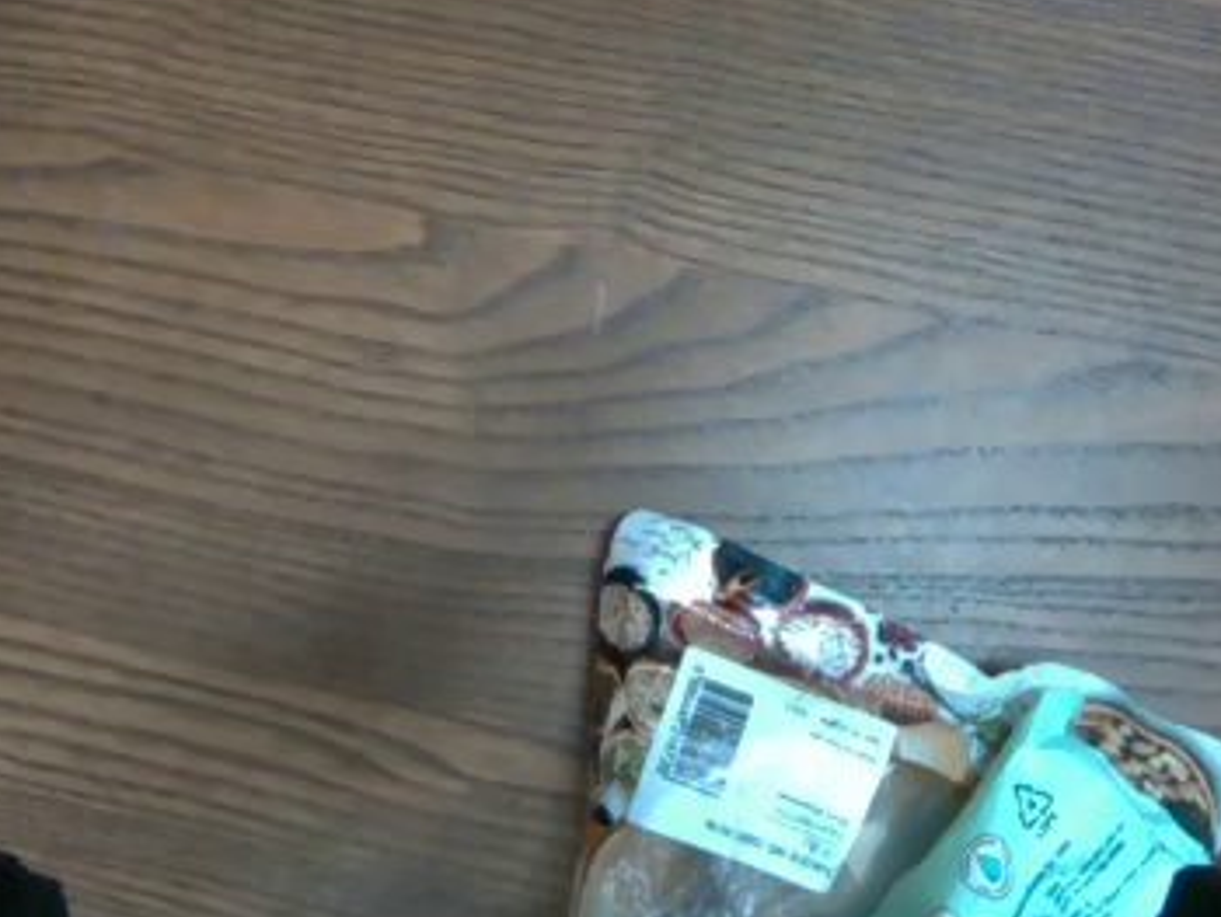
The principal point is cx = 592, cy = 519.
### If the camera's axes are x right, y forward, z up, what are the coordinates of the white barcode label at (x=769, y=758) relative to the camera, in m?
[0.037, 0.240, -0.051]

### Tell me the coordinates of the mint-green packet in the camera's frame of reference, where the axes are x right, y forward, z up, in m.
[0.085, 0.226, -0.079]

